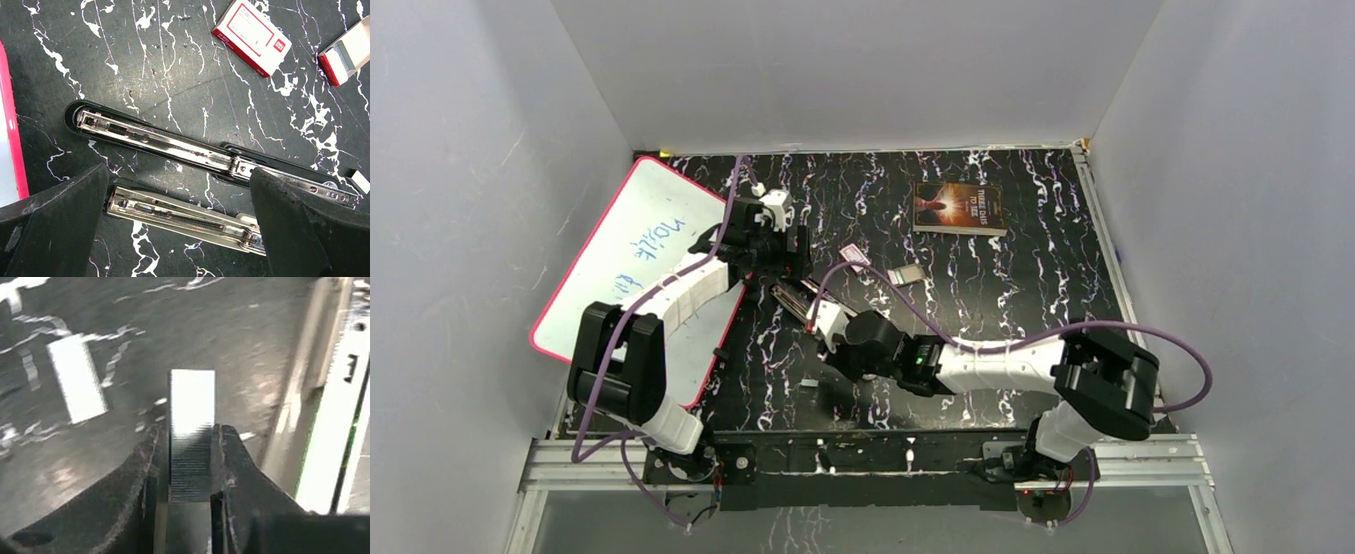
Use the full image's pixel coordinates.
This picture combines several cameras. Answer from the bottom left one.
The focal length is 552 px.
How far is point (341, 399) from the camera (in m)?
0.193
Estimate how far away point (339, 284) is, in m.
0.202
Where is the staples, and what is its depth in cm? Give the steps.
Position in the image: (191, 405)
Edges: (192, 369), (192, 501)
Apparent span = 501 - 369 = 132 px
Actual span ≈ 3.5 cm
Depth = focal length × actual span / apparent span = 552 × 3.5 / 132 = 14.6 cm
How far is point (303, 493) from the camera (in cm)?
18.8
